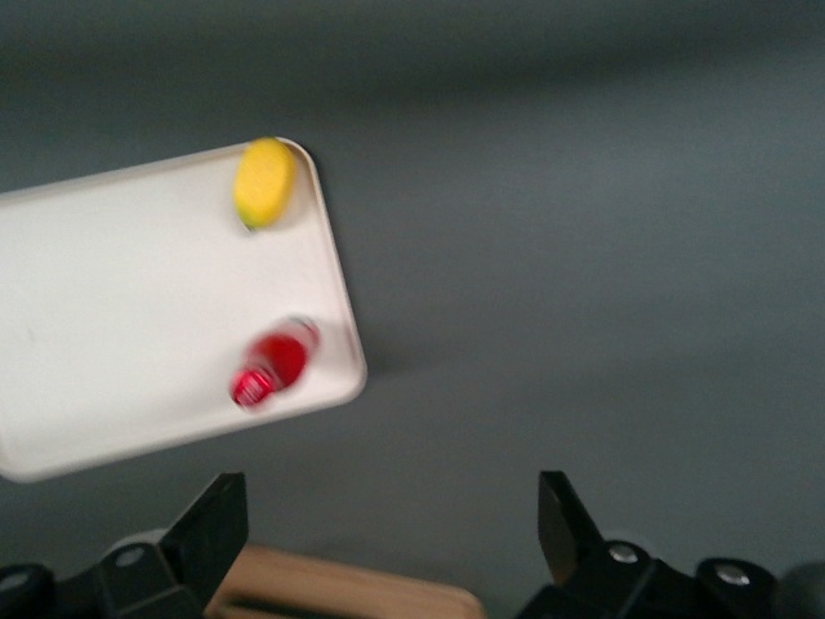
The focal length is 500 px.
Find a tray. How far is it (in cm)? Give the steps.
Location: (116, 297)
Opposite edges: (121, 171), (189, 441)
Apparent span = sqrt((189 - 121)**2 + (441 - 171)**2) = 278 px
Actual span ~ 27.5 cm
Distance = focal length * actual span / apparent span = 500 * 27.5 / 278 = 49.5 cm
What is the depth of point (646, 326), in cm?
54.2
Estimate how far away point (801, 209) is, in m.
0.543
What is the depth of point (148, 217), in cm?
47.4
